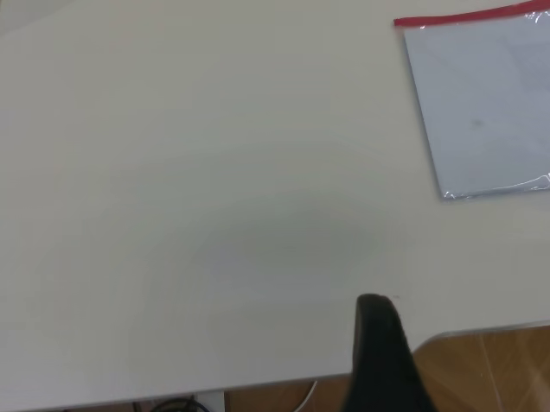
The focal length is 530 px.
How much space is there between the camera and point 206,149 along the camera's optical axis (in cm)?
55.6

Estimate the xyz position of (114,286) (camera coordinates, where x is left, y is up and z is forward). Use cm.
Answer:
(15.0, -7.5, 49.8)

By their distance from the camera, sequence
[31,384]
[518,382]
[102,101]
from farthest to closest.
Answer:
[518,382] > [102,101] > [31,384]

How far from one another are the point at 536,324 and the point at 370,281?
0.145 metres

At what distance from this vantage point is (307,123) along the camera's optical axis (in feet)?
1.843

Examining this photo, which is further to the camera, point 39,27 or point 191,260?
point 39,27

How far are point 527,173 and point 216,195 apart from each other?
0.306 meters

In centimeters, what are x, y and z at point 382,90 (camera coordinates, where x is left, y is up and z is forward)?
(-11.6, 12.5, 57.4)

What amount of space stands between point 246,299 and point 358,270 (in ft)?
0.352

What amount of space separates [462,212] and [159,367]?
31.3cm

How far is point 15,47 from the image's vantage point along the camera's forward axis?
0.634 metres

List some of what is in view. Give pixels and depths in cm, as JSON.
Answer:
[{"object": "bag", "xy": [491, 102], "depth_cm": 55.5}]

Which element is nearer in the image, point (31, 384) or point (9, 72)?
point (31, 384)

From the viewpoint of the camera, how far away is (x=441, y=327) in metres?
0.464

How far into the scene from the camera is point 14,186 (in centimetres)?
55.2

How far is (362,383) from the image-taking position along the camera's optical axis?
8.7 cm

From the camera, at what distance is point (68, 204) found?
1.768 feet

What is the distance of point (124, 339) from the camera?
476 millimetres
